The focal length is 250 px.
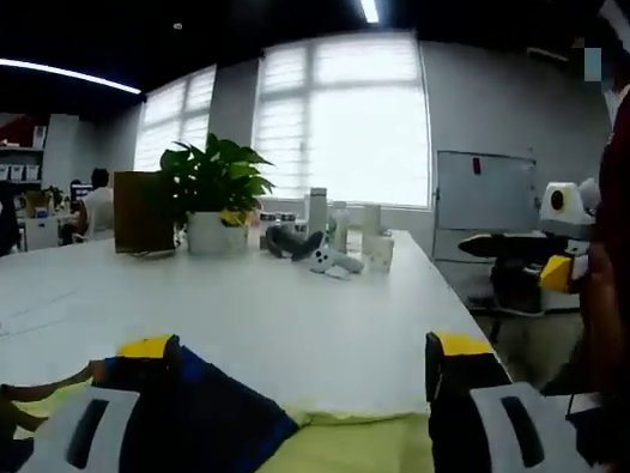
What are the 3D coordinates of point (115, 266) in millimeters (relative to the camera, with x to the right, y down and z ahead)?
(-498, 82, 484)

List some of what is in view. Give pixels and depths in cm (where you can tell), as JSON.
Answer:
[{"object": "yellow template", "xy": [333, 468]}, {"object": "white table", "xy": [273, 313], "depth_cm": 37.0}]

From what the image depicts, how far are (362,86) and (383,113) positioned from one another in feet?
1.122

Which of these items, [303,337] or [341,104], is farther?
[341,104]

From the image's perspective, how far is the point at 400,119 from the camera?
2005 mm

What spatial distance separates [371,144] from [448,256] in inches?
46.20

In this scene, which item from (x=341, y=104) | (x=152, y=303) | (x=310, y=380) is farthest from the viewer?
(x=341, y=104)

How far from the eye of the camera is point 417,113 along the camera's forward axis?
1950mm

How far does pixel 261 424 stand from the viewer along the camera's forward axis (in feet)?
0.476

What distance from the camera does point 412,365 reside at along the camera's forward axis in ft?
0.781

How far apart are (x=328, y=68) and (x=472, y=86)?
4.702 feet

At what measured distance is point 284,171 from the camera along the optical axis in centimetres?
240.5

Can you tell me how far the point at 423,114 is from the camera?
1933 millimetres

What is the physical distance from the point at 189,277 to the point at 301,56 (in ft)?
8.552

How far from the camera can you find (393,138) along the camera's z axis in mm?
2052

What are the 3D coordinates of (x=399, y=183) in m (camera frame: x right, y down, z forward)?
(0.745, -0.457, 2.098)

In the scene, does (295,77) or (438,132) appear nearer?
(438,132)

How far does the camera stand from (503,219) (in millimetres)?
1567
